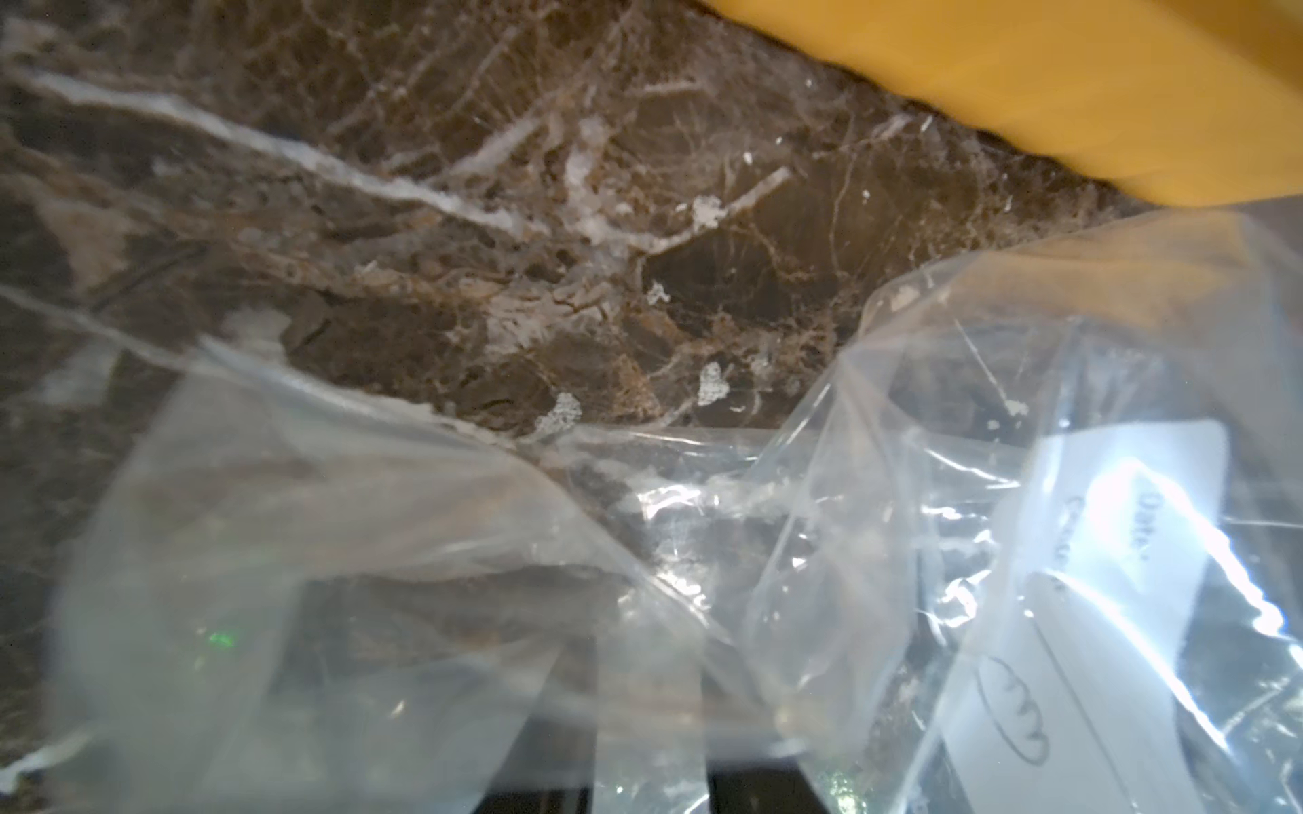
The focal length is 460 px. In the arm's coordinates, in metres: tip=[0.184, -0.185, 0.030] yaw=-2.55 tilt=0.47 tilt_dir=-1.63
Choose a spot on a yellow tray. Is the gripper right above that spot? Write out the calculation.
Yellow tray: pixel (1156, 91)
Spot straight below the gripper: (620, 606)
Gap right in the picture ~ 0.090 m
Gap up in the picture ~ 0.105 m
Picture right, in the arm's axes = (cos(yaw), sin(yaw)) = (cos(-2.55), sin(-2.55)) = (-0.830, -0.558)
Picture up, in the arm's axes = (-sin(yaw), cos(yaw)) = (0.558, -0.830)
Move = gap right * picture right + gap up * picture up = 0.090 * (-0.830, -0.558) + 0.105 * (0.558, -0.830) = (-0.016, -0.137) m
Goal = tip + move = (0.184, -0.185) + (-0.016, -0.137) = (0.168, -0.322) m
Length of the move = sqrt((-0.016)**2 + (-0.137)**2) = 0.138 m
Lined up (within 0.02 m)? 0.138 >= 0.02, so no
